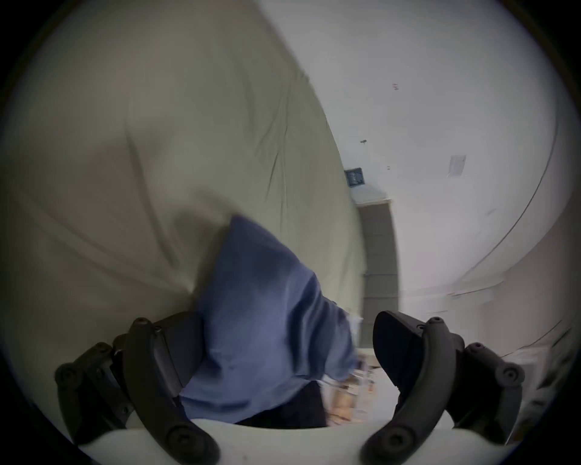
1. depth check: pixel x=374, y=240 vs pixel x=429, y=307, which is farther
Pixel x=429, y=307
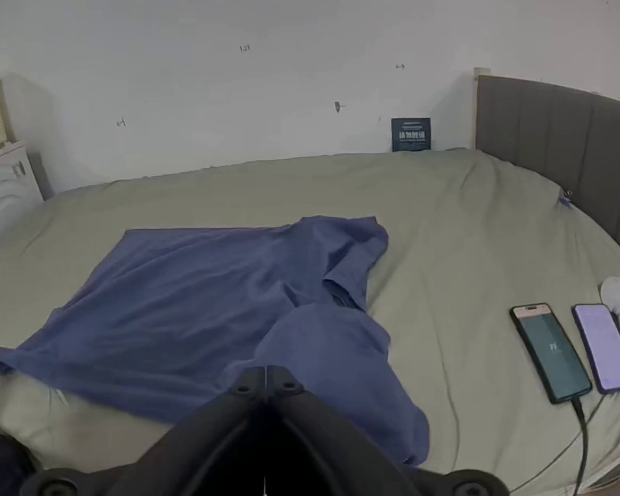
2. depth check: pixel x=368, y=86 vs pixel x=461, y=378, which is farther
Pixel x=368, y=86
